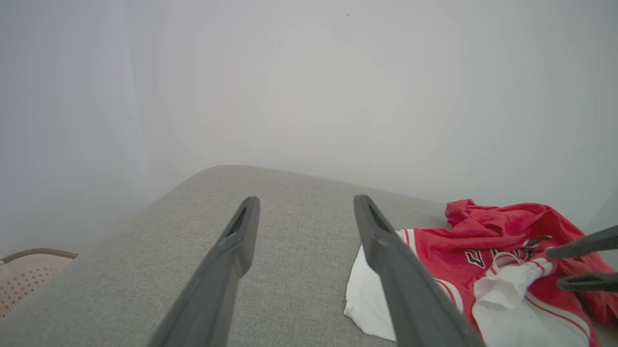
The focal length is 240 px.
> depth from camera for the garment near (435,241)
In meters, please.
The garment near (435,241) sits about 0.317 meters away.
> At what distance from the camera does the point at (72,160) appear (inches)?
I'd say 22.5 inches.
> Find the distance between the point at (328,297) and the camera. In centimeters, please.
Estimated at 25.3 centimeters.
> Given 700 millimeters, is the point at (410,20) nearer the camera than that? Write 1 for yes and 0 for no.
1
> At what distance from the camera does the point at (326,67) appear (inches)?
I'd say 22.1 inches.
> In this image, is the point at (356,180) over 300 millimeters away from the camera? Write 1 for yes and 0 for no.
1
